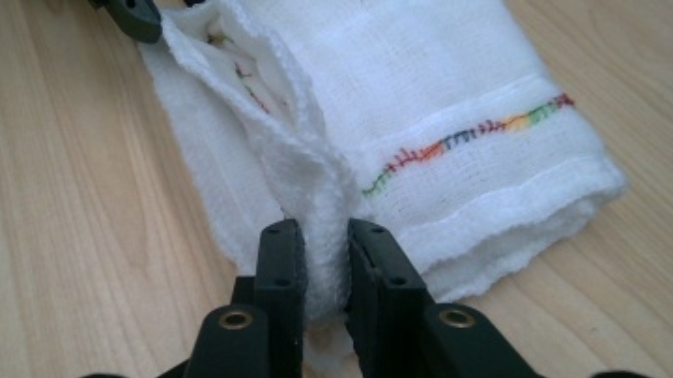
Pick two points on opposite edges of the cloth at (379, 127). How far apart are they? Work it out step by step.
Real span ≈ 12.3 cm
Edge pixels: (204, 200), (540, 62)
Span in pixels = √((540 − 204)² + (200 − 62)²) = 363 px
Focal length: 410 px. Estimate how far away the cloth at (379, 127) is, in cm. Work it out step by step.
Depth = focal length × real span / span in pixels = 410 × 12.3 / 363 = 13.9 cm
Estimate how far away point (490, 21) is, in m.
0.14
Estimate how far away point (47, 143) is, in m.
0.16
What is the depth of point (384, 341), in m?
0.07
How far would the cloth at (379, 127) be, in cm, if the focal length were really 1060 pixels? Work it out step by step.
Depth = focal length × real span / span in pixels = 1060 × 12.3 / 363 = 35.9 cm
